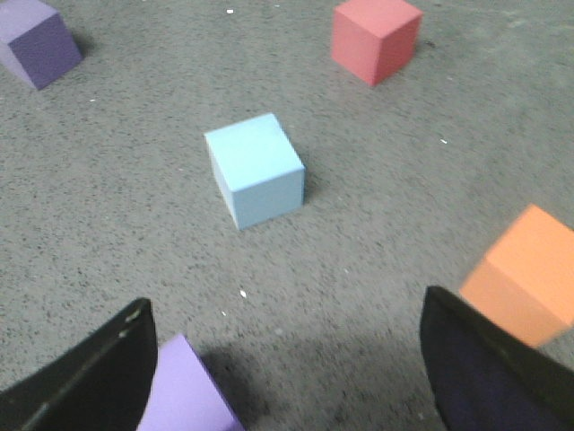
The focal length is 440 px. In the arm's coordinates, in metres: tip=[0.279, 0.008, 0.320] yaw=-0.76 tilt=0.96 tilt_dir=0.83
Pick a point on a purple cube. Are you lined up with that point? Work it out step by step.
Purple cube: at (39, 49)
Where the gripper would land, going straight down: below the image
Offset right in the image: about -0.252 m
Offset up in the image: about 0.336 m
Image right, in the arm's axes = (cos(yaw), sin(yaw)) = (cos(-0.76), sin(-0.76)) = (0.725, -0.689)
Image up, in the arm's axes = (-sin(yaw), cos(yaw)) = (0.689, 0.725)
Move = offset right * image right + offset up * image up = -0.252 * (0.725, -0.689) + 0.336 * (0.689, 0.725) = (0.049, 0.417) m
New position = tip + move = (0.279, 0.008) + (0.049, 0.417) = (0.328, 0.425) m
Distance to move = sqrt(0.049^2 + 0.417^2) = 0.420 m
Lined up (within 0.02 m)? 0.420 >= 0.02, so no
